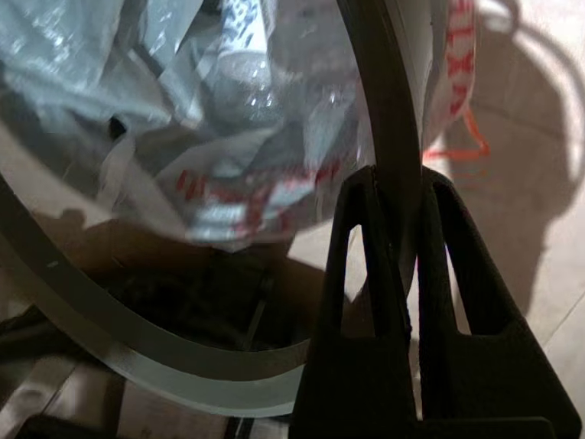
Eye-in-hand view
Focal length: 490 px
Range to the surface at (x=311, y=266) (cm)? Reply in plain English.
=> The range from the camera to the surface at (x=311, y=266) is 66.8 cm.
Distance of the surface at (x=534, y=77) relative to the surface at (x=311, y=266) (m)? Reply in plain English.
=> Taking depth into account, the surface at (x=311, y=266) and the surface at (x=534, y=77) are 0.362 m apart.
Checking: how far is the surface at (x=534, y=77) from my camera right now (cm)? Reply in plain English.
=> The camera is separated from the surface at (x=534, y=77) by 47.0 cm.
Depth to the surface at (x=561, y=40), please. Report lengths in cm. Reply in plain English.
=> The z-distance from the camera to the surface at (x=561, y=40) is 44.4 cm.
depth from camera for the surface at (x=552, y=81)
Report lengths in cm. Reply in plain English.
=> Relative to the camera, the surface at (x=552, y=81) sits at a depth of 46.8 cm.
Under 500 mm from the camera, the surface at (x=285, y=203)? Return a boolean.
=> true
